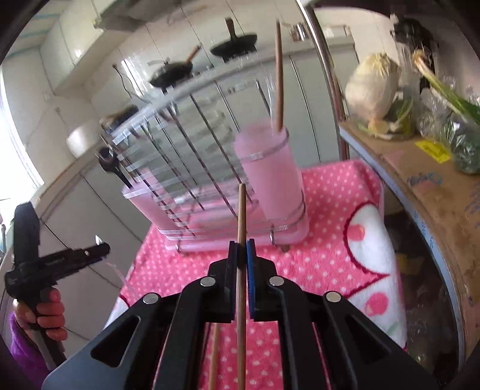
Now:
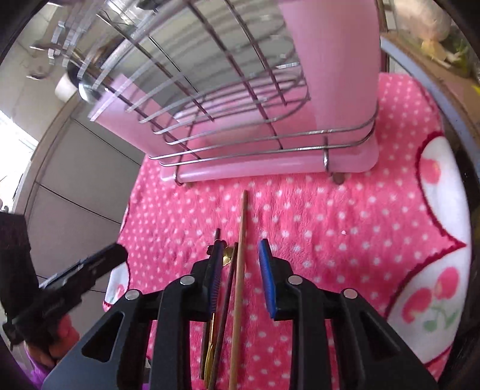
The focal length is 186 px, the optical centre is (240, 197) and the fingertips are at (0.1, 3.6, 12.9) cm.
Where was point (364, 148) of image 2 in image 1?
[299, 227]
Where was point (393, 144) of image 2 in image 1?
[327, 221]
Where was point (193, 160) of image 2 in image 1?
[191, 237]
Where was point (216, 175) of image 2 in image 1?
[205, 248]
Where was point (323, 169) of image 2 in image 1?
[271, 243]
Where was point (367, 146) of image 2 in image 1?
[302, 225]
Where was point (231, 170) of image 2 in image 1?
[215, 245]
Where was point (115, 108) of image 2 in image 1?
[146, 195]
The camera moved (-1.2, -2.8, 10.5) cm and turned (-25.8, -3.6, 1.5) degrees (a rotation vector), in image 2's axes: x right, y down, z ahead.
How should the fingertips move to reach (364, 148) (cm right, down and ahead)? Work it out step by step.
Same point in image 1: (299, 227)
Lens distortion: too large to triangulate
Depth by eye ≈ 12.4 cm
Right of the camera ≈ 10.2 cm
Down from the camera ≈ -4.1 cm
Offset = (right, down, depth) - fingertips = (10.2, -4.1, 12.4) - (0.1, 3.6, 12.9) = (10.1, -7.7, -0.5) cm
Would closing now pinch that exact spot? no
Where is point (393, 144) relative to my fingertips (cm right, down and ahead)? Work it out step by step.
Same point in image 1: (327, 221)
Lens distortion: too large to triangulate
Depth by eye ≈ 14.1 cm
Right of the camera ≈ 16.4 cm
Down from the camera ≈ -5.7 cm
Offset = (right, down, depth) - fingertips = (16.4, -5.7, 14.1) - (0.1, 3.6, 12.9) = (16.3, -9.3, 1.2) cm
Would closing now pinch that exact spot? no
